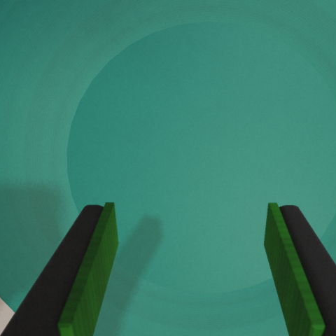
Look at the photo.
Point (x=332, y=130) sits 189 mm from the camera.
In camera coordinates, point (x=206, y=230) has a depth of 209 mm.
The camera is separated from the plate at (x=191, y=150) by 197 mm.
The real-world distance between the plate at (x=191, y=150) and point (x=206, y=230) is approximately 47 mm.
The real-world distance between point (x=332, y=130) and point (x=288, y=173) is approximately 31 mm.
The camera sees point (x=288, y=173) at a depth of 197 mm.
